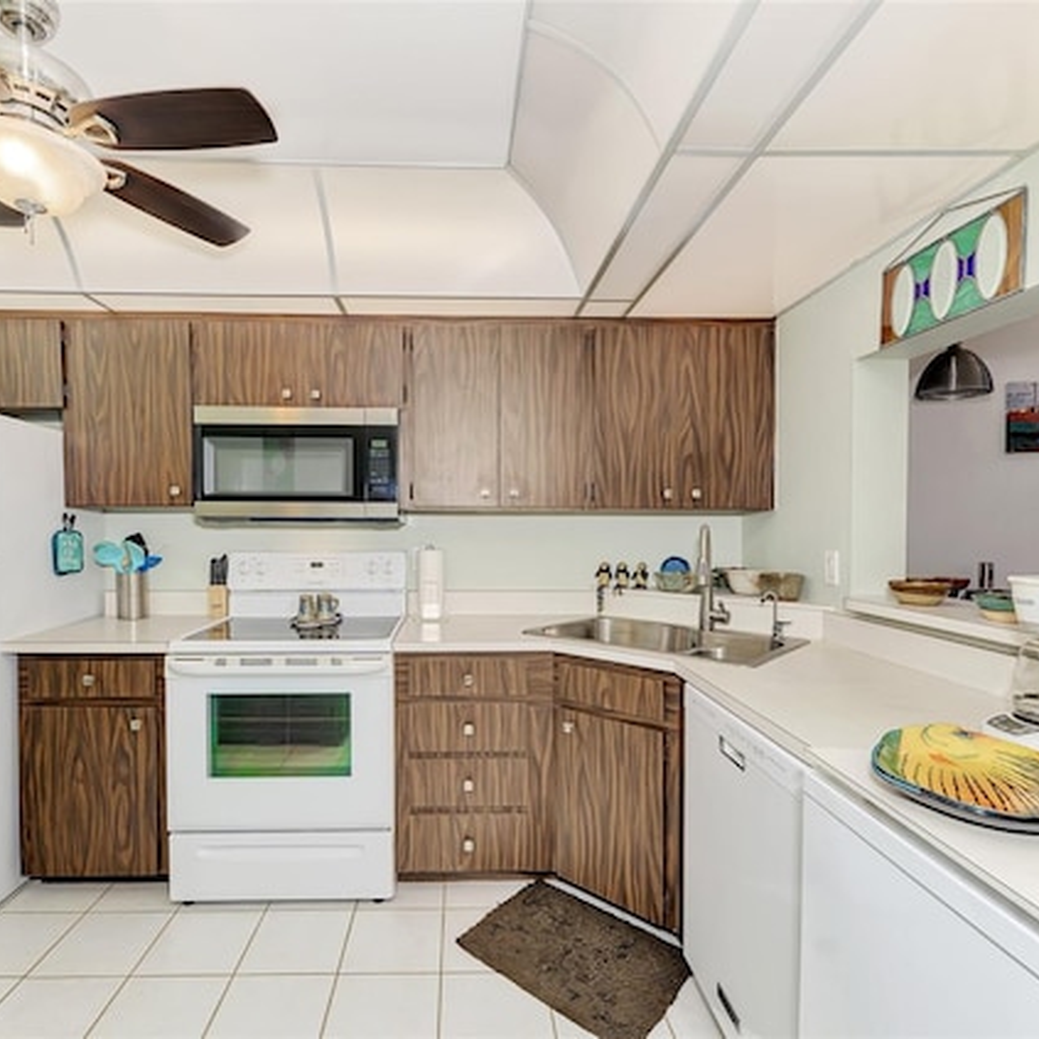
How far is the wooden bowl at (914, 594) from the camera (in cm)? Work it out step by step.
Opposite edges: (888, 586), (948, 589)
Physical size ≈ 19.3 cm
Size in pixels = √((948 − 888)² + (589 − 586)²) = 60 px
Focal length ≈ 620 px
Distance = focal length × physical size / size in pixels = 620 × 19.3 / 60 = 199.4 cm
